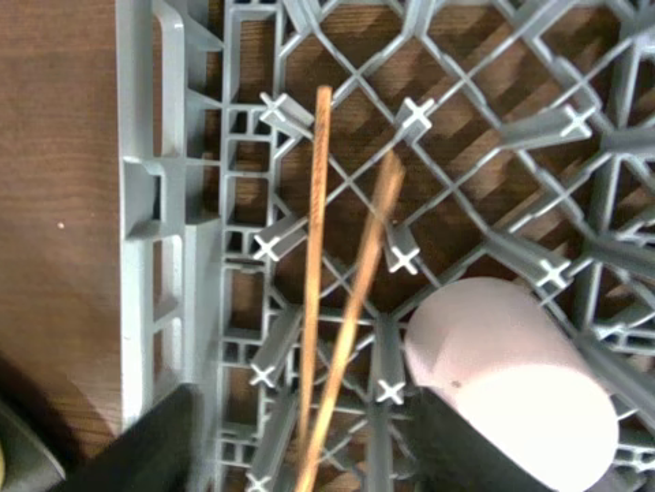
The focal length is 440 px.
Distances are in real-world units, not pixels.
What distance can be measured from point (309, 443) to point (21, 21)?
309 mm

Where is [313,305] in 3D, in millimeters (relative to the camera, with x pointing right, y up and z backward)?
(-8, -33, -247)

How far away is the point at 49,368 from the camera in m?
0.297

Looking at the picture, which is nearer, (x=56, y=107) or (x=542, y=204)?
(x=542, y=204)

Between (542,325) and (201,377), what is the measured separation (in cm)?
16.8

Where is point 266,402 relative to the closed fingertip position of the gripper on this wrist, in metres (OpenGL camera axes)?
(-0.032, -0.062, -0.178)

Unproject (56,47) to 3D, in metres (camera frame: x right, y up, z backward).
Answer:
(-0.167, 0.122, -0.261)

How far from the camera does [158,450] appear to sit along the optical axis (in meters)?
0.068

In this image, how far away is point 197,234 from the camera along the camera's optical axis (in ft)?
0.714

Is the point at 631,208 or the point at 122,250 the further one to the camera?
the point at 631,208

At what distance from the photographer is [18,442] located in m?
0.305

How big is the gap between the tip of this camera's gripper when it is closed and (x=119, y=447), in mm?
40

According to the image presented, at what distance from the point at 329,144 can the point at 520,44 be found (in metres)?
0.112

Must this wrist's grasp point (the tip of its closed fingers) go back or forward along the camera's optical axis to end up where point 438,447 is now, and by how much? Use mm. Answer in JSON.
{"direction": "back", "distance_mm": 20}

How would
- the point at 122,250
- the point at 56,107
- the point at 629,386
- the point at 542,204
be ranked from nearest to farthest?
the point at 122,250 → the point at 629,386 → the point at 542,204 → the point at 56,107

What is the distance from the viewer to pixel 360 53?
24.5 centimetres

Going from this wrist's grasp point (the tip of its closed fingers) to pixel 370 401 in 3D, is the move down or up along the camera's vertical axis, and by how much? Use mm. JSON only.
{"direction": "down", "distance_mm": 57}

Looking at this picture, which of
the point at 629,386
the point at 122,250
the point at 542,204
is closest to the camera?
the point at 122,250

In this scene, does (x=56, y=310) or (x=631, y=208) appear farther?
(x=56, y=310)

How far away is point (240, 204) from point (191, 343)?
0.290 ft

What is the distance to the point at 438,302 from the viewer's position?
22.1cm

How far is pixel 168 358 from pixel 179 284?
0.040 m

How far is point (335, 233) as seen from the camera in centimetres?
26.2

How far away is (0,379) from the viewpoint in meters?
0.302

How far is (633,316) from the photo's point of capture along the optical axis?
239 millimetres

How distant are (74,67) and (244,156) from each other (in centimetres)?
12.2

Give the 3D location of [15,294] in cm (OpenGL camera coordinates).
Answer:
(-21.4, -3.3, -29.0)
